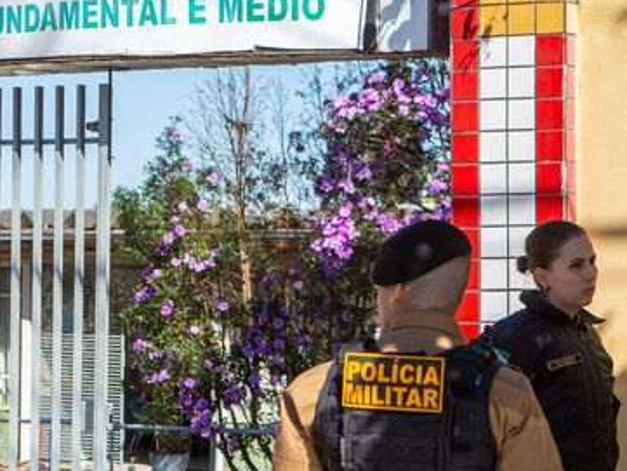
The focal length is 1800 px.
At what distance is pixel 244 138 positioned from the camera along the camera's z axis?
2173 centimetres

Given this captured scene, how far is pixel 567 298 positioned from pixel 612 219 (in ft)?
3.77

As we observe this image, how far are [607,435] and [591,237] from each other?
127 cm

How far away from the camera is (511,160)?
683cm

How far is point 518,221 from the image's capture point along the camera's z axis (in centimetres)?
681

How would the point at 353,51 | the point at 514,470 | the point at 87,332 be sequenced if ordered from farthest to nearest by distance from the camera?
the point at 87,332, the point at 353,51, the point at 514,470

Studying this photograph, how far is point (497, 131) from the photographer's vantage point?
6.87m

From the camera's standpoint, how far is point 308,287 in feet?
51.7

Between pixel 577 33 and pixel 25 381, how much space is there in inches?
609

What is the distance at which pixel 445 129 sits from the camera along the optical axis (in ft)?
47.6

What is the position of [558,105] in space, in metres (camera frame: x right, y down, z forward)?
(0.91, -0.48, 6.76)

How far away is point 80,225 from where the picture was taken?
728cm

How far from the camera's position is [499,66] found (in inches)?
271

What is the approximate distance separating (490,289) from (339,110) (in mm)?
7637

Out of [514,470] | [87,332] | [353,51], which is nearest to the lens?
[514,470]

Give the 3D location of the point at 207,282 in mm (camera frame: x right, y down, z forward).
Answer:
(-996, 441, 16945)

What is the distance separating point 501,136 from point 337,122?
298 inches

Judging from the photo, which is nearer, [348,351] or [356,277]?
[348,351]

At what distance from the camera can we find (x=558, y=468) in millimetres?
3691

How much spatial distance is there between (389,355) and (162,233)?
46.1 feet

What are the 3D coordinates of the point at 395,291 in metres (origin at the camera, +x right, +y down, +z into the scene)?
(0.17, 0.12, 3.77)

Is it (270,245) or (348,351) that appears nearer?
(348,351)
